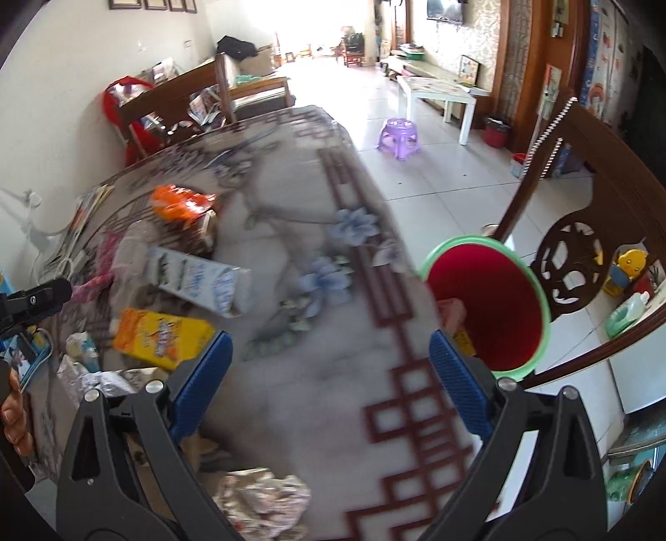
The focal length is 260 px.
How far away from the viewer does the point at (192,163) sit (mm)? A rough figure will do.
About 497 mm.
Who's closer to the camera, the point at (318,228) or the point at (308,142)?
Should be the point at (318,228).
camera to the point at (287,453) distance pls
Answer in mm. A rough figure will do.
About 180 mm.
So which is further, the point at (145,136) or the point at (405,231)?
I think the point at (405,231).
